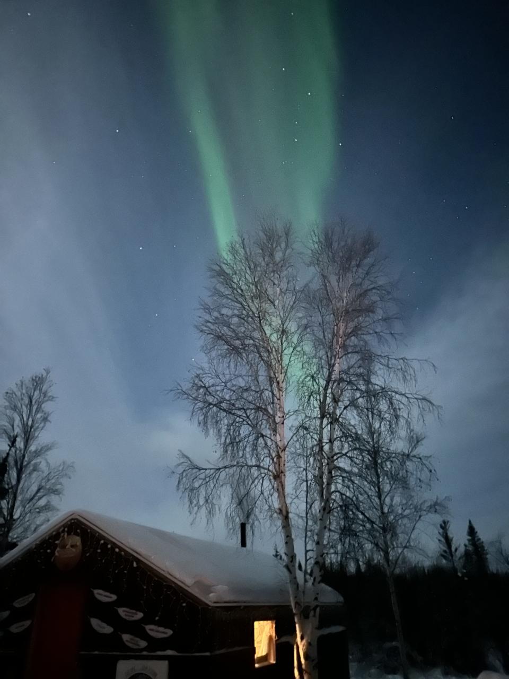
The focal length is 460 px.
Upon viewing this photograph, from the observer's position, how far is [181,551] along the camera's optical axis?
11664 millimetres

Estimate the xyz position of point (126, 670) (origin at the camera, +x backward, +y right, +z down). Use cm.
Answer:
(-970, -269, 697)

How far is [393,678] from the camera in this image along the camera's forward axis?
2108 cm

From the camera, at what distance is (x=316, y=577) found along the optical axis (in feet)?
32.0

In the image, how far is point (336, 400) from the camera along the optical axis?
10477 mm

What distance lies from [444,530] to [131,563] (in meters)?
29.8

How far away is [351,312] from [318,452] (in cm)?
341

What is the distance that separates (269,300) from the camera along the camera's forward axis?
11.5 m

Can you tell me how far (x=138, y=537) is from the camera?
35.7 ft

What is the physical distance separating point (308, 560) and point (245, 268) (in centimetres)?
697

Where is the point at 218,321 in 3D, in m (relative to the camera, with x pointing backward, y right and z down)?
(-11.11, -0.88, -0.44)

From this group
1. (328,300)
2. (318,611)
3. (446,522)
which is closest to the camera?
(318,611)

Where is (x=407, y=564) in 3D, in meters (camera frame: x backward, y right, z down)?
(-23.86, 7.94, 11.65)

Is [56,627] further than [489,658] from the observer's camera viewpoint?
No

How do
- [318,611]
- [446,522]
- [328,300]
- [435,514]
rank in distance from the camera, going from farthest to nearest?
1. [446,522]
2. [435,514]
3. [328,300]
4. [318,611]

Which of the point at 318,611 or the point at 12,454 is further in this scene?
the point at 12,454

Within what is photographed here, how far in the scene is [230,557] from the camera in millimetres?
14391

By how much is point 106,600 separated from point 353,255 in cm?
994

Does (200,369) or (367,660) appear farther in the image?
(367,660)

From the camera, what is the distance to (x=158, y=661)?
31.6 ft

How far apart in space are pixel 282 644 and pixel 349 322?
360 inches

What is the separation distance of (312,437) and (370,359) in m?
2.26

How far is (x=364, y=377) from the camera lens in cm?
1041
